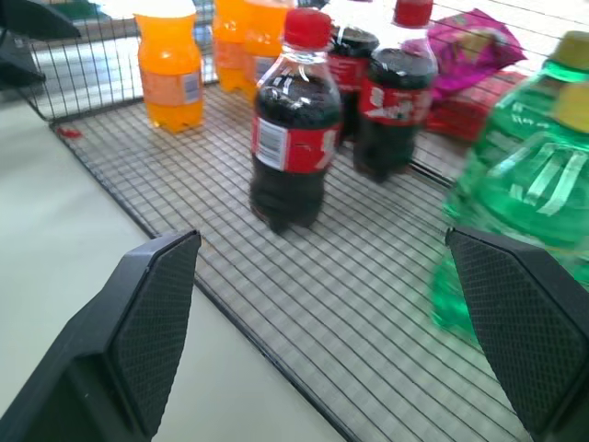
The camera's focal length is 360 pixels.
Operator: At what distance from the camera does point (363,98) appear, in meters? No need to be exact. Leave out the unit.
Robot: 0.32
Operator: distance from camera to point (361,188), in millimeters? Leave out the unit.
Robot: 363
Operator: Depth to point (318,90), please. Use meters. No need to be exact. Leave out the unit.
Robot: 0.25
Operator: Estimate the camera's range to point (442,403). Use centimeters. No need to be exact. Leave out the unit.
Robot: 21
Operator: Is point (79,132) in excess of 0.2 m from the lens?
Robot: yes
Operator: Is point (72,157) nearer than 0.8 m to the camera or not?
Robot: yes
